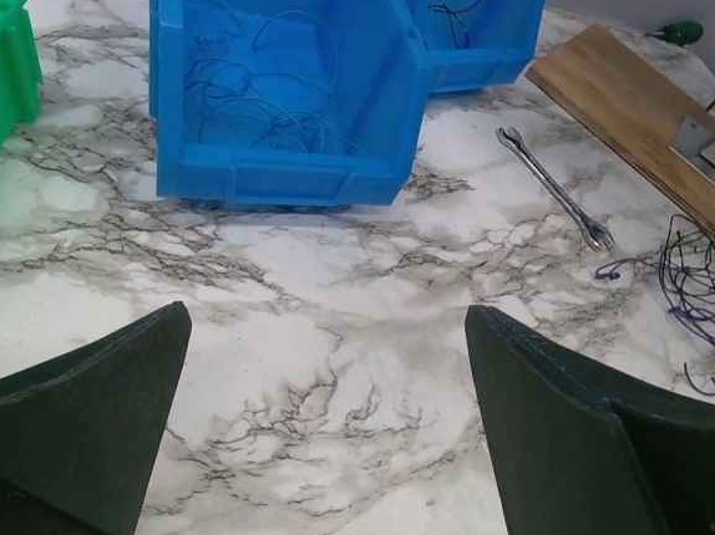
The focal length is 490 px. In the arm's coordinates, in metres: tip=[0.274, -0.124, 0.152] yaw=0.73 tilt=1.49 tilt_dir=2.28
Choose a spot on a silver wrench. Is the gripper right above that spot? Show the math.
Silver wrench: pixel (594, 233)
Where the gripper would land: (251, 435)
Error right in the image ≈ 0.283 m
Error up in the image ≈ 0.201 m
Image right, in the arm's axes = (cos(yaw), sin(yaw)) = (cos(0.73), sin(0.73)) = (0.745, 0.667)
Image up, in the arm's axes = (-sin(yaw), cos(yaw)) = (-0.667, 0.745)
Move = error right * image right + error up * image up = 0.283 * (0.745, 0.667) + 0.201 * (-0.667, 0.745) = (0.077, 0.339) m
Target = tip + move = (0.274, -0.124) + (0.077, 0.339) = (0.351, 0.215) m
Length of the move = sqrt(0.077^2 + 0.339^2) = 0.348 m
Lined up (within 0.02 m)? 0.348 >= 0.02, so no
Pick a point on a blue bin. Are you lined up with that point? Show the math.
Blue bin: pixel (293, 77)
Where the gripper would land: (251, 435)
Error right in the image ≈ -0.003 m
Error up in the image ≈ 0.285 m
Image right, in the arm's axes = (cos(yaw), sin(yaw)) = (cos(0.73), sin(0.73)) = (0.745, 0.667)
Image up, in the arm's axes = (-sin(yaw), cos(yaw)) = (-0.667, 0.745)
Move = error right * image right + error up * image up = -0.003 * (0.745, 0.667) + 0.285 * (-0.667, 0.745) = (-0.192, 0.210) m
Target = tip + move = (0.274, -0.124) + (-0.192, 0.210) = (0.082, 0.086) m
Length of the move = sqrt((-0.192)^2 + 0.210^2) = 0.285 m
Lined up (within 0.02 m)? 0.285 >= 0.02, so no
